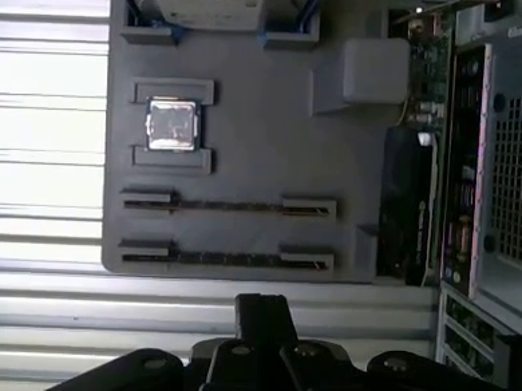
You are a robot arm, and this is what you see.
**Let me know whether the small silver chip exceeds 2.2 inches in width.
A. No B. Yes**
A

